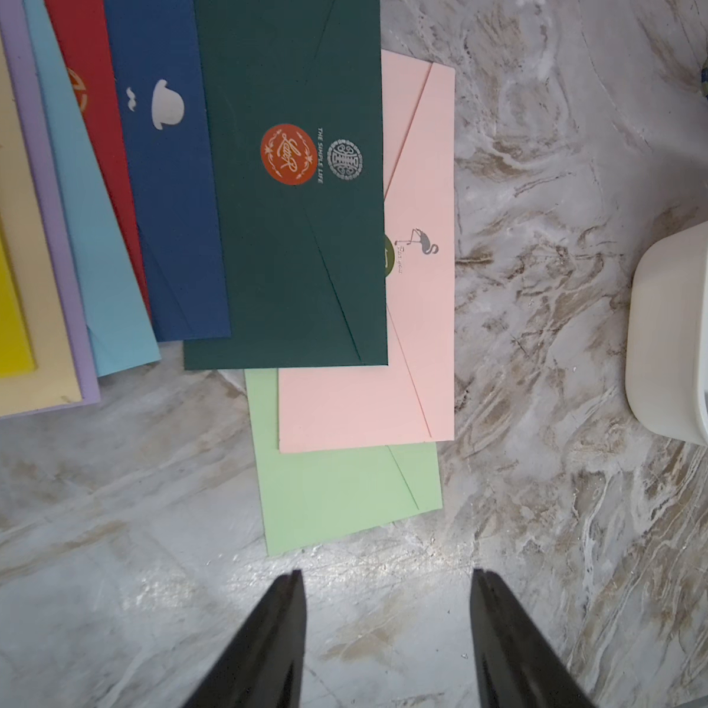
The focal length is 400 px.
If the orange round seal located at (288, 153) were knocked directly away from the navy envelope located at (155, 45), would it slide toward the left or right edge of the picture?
right
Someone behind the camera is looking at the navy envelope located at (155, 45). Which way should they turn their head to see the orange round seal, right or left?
right
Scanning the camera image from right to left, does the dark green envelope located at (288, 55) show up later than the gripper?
yes
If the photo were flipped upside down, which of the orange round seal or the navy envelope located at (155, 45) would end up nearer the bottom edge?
the navy envelope
